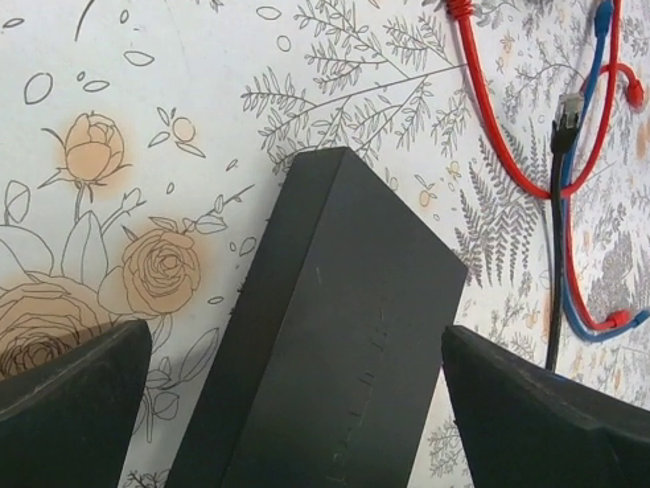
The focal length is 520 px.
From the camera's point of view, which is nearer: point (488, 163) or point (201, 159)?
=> point (201, 159)
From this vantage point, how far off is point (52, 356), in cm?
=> 13.1
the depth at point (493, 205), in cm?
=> 31.5
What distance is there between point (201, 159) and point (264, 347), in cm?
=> 6.2
